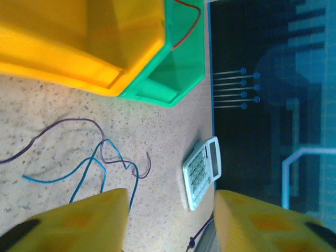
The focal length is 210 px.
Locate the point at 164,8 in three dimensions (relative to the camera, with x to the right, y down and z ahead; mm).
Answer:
(-3, -96, 166)

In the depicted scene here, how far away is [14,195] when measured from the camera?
0.137m

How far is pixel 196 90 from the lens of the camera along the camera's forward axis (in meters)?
0.493

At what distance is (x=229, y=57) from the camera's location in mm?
649

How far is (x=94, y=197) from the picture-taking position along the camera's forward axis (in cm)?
8.1

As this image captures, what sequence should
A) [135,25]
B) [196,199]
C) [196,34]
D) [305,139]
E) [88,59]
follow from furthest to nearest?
1. [305,139]
2. [196,199]
3. [196,34]
4. [135,25]
5. [88,59]

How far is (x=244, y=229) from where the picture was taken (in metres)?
0.061

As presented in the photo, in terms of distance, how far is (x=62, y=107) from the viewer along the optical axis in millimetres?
170

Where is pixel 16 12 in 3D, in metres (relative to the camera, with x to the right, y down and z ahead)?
(-0.101, -0.076, 0.135)

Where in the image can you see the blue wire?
(47,181)

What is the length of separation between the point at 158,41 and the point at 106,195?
0.125 m

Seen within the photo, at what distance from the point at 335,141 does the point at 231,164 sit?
0.958 feet

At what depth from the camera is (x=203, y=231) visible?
53.5 centimetres

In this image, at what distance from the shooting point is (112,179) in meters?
0.224

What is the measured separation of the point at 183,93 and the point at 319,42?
50.7 cm

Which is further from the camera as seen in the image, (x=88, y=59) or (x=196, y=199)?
(x=196, y=199)

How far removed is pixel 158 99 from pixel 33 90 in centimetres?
13.5

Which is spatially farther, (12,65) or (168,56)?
(168,56)

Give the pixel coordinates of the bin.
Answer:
(64, 42)
